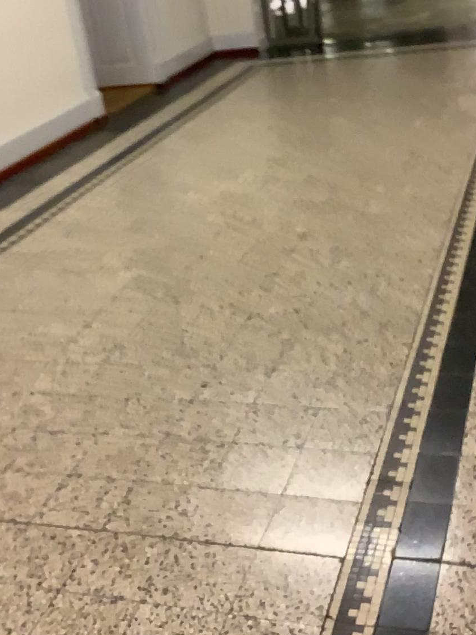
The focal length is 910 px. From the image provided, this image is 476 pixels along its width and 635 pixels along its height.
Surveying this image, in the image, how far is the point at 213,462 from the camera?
2.45 meters

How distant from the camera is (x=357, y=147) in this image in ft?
16.1

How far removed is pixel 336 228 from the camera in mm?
3898

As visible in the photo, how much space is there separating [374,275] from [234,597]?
1698mm

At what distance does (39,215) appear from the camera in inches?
185

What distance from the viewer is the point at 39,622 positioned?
6.51ft

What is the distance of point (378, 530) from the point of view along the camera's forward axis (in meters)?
2.12

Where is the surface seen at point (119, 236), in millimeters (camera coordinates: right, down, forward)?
(-545, -372, 4188)

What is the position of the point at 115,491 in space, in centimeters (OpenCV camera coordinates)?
(-31, 44, 238)

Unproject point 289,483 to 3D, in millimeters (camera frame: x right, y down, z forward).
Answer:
(130, 412, 2319)

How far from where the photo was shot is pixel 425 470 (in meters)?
2.31

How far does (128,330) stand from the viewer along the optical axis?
3.26m

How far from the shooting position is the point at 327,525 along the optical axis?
215cm
